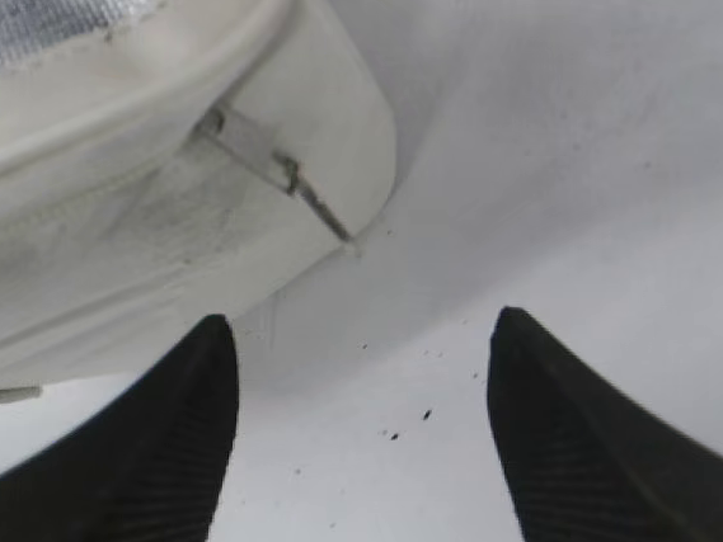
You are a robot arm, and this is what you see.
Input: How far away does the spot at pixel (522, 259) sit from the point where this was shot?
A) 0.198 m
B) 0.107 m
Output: A
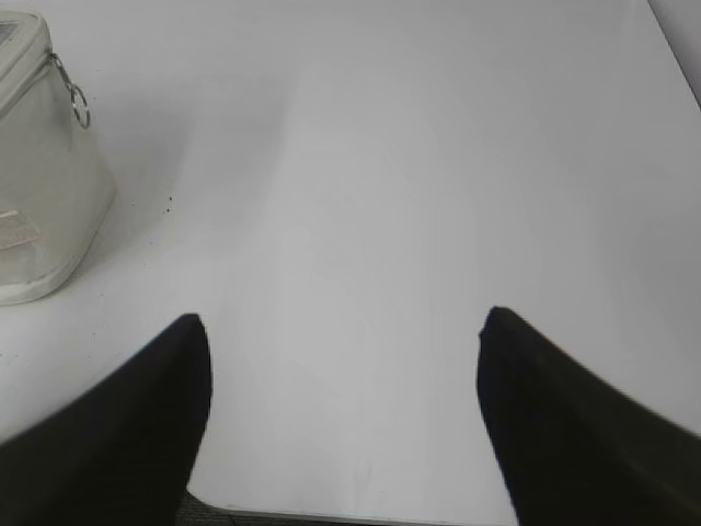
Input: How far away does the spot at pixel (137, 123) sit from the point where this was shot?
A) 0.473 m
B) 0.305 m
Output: A
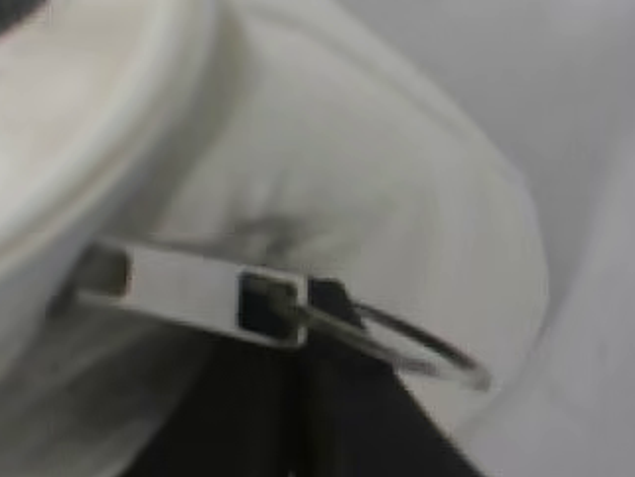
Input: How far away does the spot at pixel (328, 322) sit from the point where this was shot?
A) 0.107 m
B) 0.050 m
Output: A
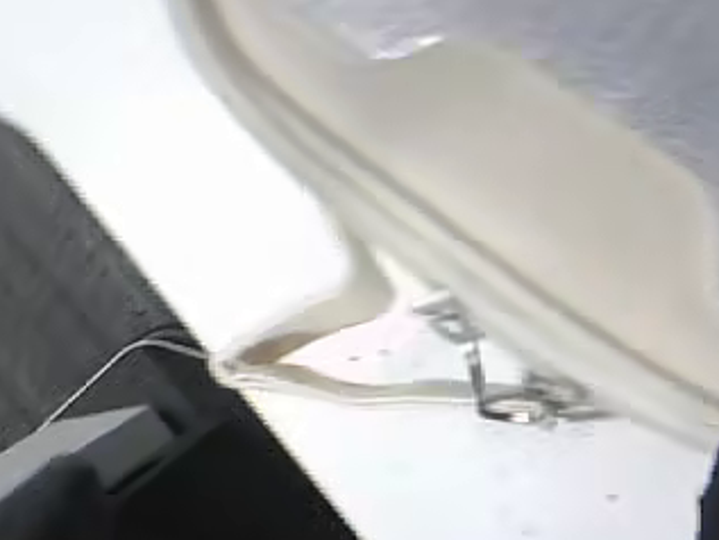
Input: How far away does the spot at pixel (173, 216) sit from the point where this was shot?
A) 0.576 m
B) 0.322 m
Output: B
